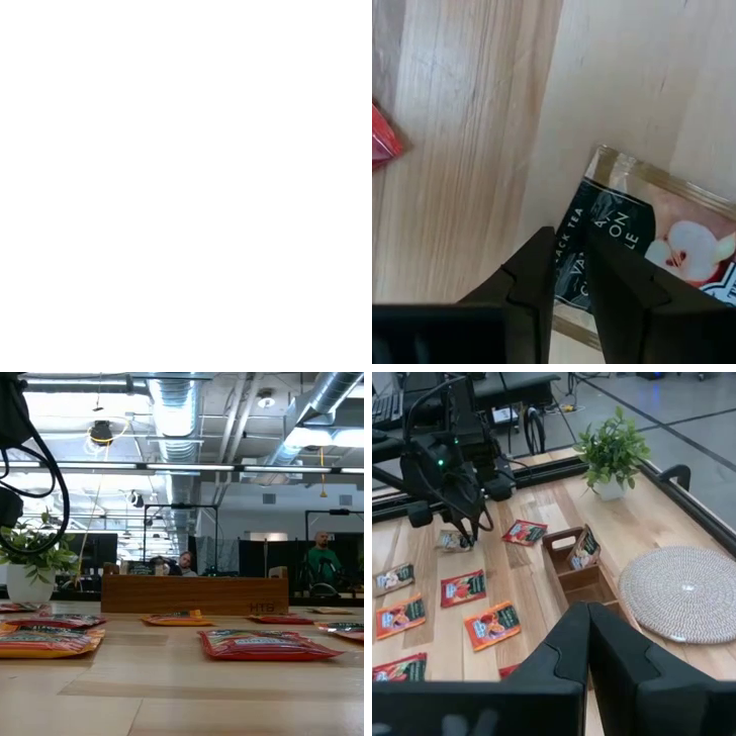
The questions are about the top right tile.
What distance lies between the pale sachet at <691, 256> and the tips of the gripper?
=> approx 0.039 meters
